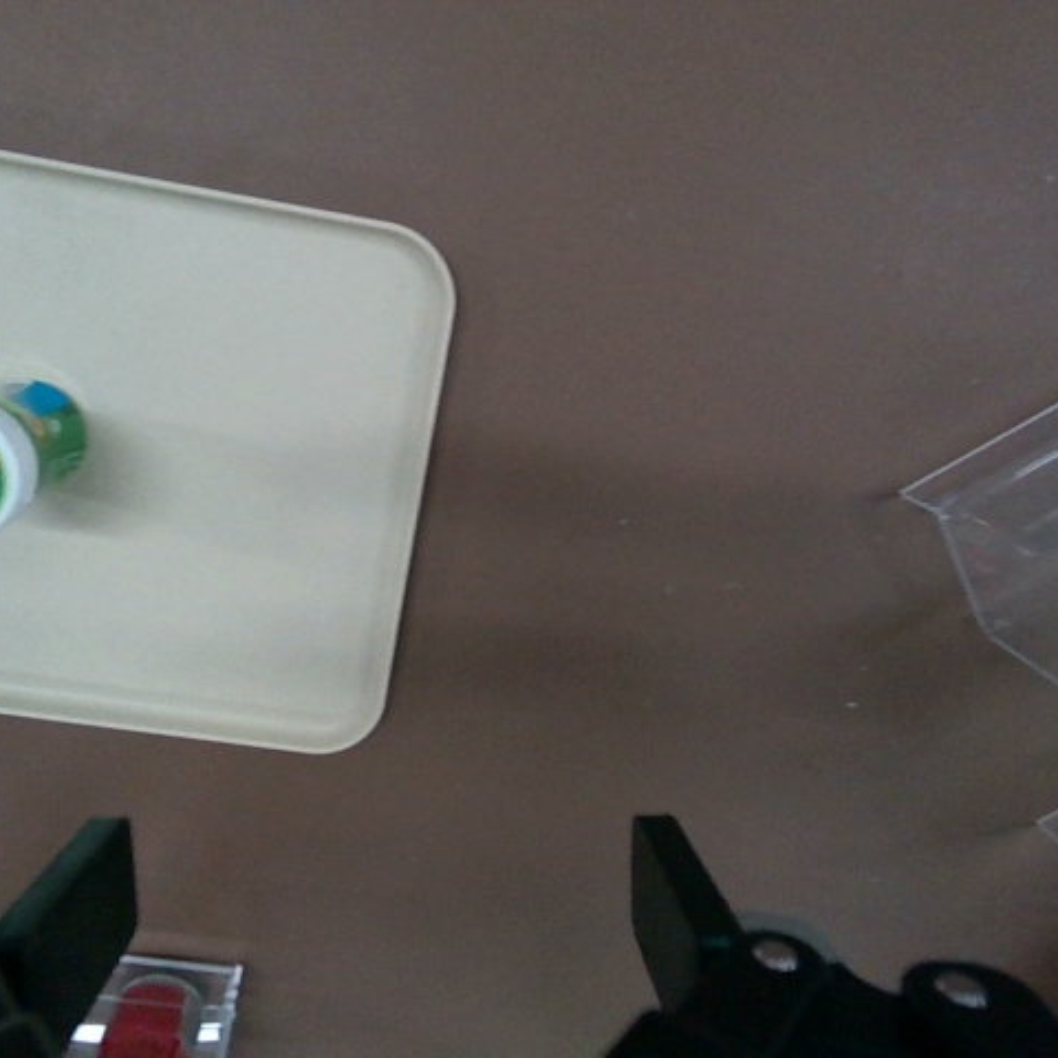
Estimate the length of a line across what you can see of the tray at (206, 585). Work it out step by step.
Physical size ≈ 27.0 cm
Opposite edges: (5, 712), (95, 171)
Size in pixels = sqrt((95 - 5)^2 + (712 - 171)^2) = 548 px
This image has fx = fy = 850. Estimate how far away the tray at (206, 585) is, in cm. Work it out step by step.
Distance = focal length * physical size / size in pixels = 850 * 27.0 / 548 = 41.9 cm
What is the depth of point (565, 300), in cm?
39.5
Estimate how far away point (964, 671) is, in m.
0.470
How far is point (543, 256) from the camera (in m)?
0.388
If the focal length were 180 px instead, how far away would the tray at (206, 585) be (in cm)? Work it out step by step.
Distance = focal length * physical size / size in pixels = 180 * 27.0 / 548 = 8.9 cm
